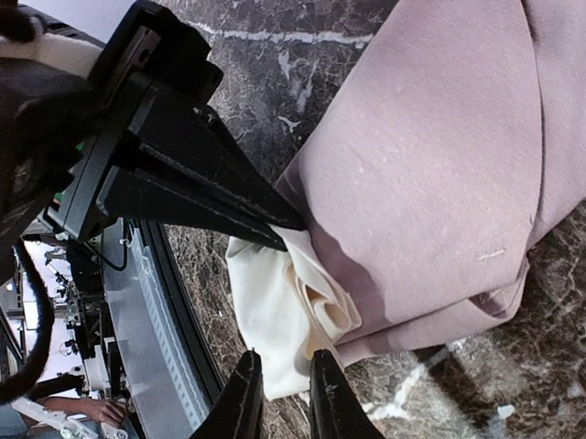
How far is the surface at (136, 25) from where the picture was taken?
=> The depth is 86 millimeters.
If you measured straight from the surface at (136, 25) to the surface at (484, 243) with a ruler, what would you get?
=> My estimate is 130 millimeters.
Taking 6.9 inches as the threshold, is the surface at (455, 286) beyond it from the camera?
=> no
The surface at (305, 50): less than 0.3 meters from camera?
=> yes
